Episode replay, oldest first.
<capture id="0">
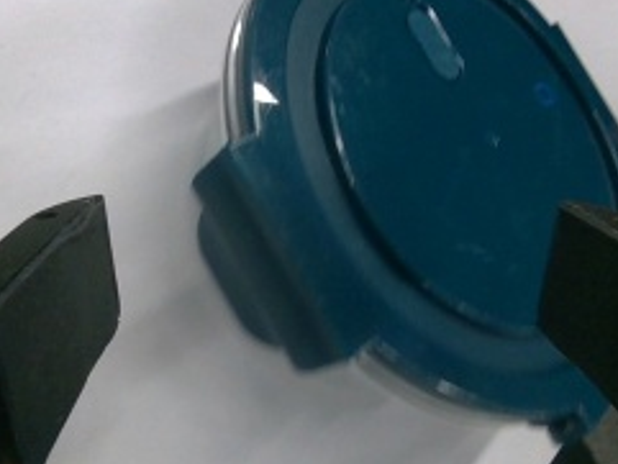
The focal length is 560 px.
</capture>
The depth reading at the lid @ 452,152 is 6 inches.
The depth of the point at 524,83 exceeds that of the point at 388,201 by 2 inches.
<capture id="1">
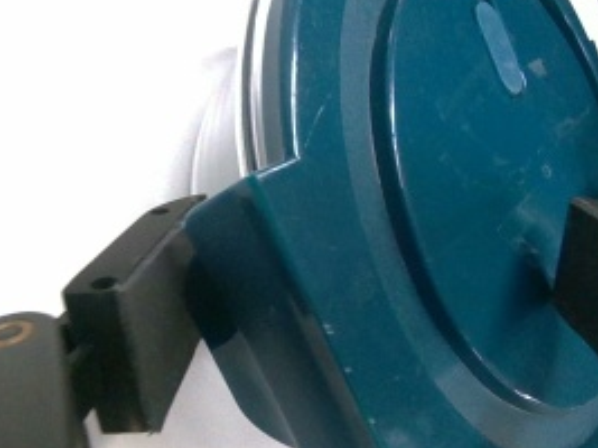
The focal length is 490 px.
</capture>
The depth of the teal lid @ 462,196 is 3 inches.
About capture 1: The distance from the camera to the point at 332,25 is 3 inches.
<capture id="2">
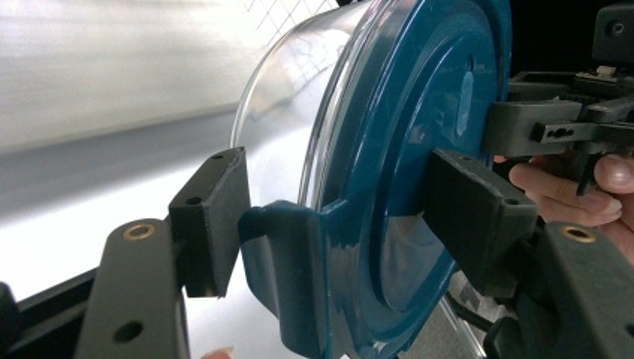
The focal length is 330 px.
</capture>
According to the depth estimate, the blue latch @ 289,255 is 3 inches from the camera.
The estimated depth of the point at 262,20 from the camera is 16 inches.
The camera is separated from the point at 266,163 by 5 inches.
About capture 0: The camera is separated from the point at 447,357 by 5 inches.
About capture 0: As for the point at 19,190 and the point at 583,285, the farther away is the point at 19,190.
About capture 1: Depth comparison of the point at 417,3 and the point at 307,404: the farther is the point at 417,3.
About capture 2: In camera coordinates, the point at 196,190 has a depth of 3 inches.
